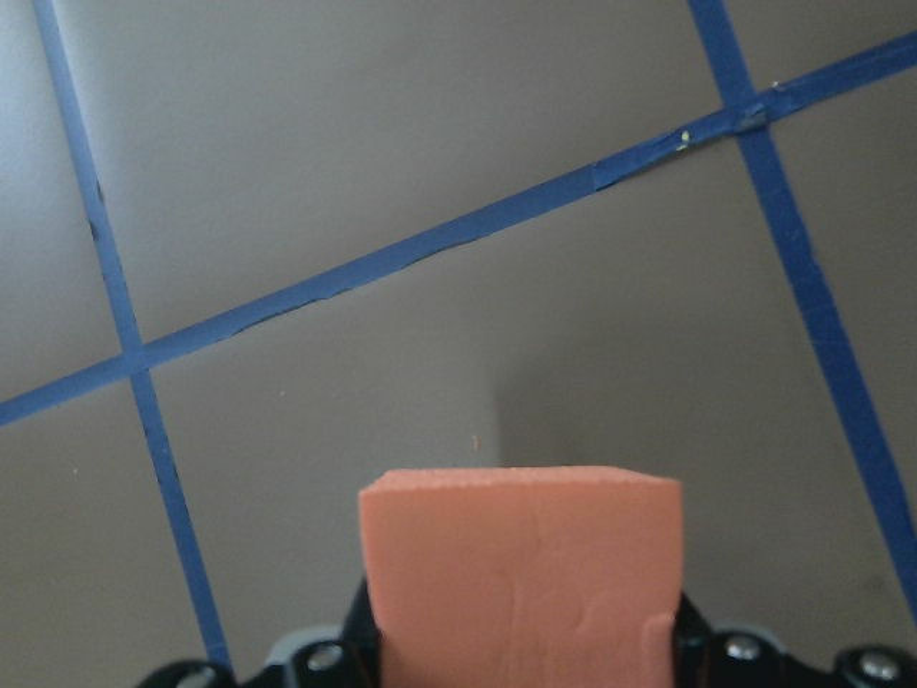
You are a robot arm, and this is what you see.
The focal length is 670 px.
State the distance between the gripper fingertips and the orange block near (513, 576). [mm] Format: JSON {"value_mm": 37}
